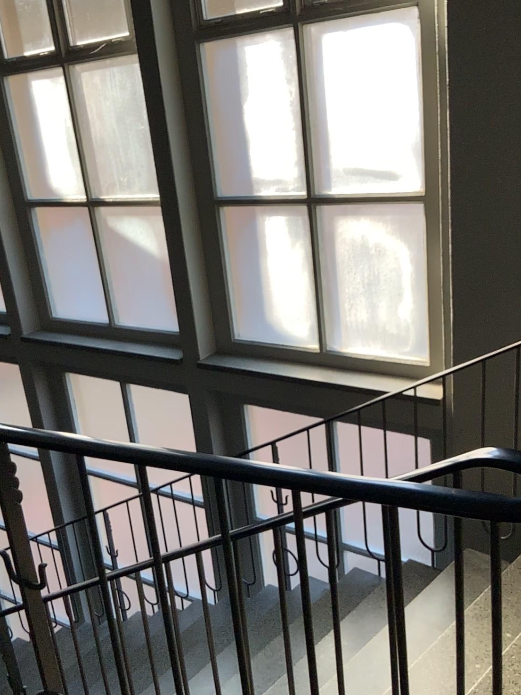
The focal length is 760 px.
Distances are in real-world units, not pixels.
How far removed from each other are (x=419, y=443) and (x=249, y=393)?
103 cm

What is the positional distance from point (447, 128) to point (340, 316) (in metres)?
1.16

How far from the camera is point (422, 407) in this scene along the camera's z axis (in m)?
3.72

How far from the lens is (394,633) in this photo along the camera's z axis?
1127mm

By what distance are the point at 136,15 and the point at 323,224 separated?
1.49 meters

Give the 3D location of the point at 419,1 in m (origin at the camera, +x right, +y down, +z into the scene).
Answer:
(0.66, -1.45, 3.23)

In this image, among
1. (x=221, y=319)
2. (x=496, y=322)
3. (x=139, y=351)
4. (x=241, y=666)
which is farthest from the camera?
(x=139, y=351)

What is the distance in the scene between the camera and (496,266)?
319cm

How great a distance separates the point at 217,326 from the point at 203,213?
66 cm

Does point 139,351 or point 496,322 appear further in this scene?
point 139,351

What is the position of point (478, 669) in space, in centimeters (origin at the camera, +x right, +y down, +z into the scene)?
(67, 99, 232)

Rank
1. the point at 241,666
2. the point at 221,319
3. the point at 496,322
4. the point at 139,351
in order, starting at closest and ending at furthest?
the point at 241,666 < the point at 496,322 < the point at 221,319 < the point at 139,351

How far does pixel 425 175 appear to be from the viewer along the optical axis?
11.3ft

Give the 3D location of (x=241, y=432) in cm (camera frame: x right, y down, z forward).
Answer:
(-11, 52, 463)

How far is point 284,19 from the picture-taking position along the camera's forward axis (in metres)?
3.63

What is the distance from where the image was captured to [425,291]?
367 cm

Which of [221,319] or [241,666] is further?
[221,319]

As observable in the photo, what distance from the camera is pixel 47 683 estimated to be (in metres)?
1.62

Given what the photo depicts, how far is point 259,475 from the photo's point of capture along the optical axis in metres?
1.28

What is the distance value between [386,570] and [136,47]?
366 centimetres

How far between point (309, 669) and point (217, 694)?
23 centimetres

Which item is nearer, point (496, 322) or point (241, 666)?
point (241, 666)

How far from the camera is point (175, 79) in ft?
13.3
